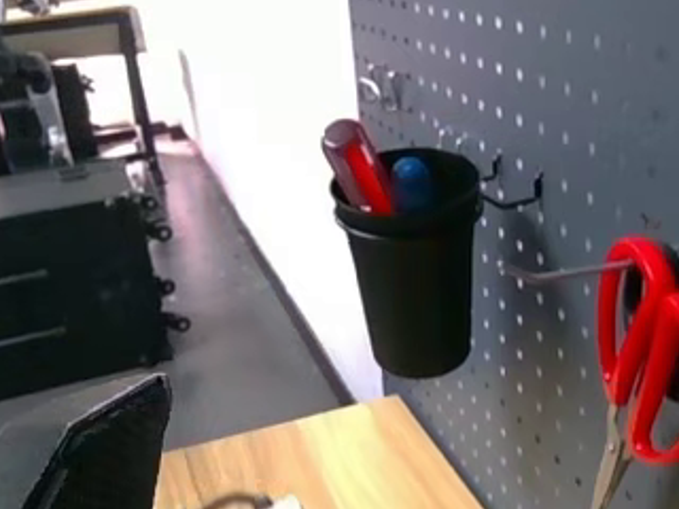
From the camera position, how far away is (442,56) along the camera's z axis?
0.517 metres

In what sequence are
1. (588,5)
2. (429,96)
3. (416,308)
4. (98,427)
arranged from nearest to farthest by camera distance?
(98,427) < (588,5) < (416,308) < (429,96)

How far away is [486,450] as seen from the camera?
58.6 centimetres

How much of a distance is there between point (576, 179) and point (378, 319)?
13.3 centimetres

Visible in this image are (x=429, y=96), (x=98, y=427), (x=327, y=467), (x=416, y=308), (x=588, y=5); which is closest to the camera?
(x=98, y=427)

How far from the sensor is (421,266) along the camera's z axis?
0.425 m

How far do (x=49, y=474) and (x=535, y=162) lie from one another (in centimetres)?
38.3

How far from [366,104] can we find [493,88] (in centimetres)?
23.4

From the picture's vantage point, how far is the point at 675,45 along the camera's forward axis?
0.303m

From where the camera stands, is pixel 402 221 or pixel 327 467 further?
pixel 327 467

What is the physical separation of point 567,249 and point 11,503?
1.225 ft

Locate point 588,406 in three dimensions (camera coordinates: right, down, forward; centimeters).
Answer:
(12.8, 7.8, 41.8)

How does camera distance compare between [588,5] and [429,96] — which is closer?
[588,5]

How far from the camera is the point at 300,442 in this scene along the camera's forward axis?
0.739 meters

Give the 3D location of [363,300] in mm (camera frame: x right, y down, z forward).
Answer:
(14, 26, 462)

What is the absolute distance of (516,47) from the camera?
423 millimetres

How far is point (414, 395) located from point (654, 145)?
452 mm

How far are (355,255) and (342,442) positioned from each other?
1.088 ft

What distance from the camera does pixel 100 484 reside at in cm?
7.9

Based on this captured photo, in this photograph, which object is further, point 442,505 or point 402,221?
point 442,505

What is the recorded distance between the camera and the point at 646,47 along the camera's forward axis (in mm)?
321

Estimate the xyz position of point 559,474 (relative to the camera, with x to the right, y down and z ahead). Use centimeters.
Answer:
(12.8, 12.8, 47.0)

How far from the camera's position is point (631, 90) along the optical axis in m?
0.335
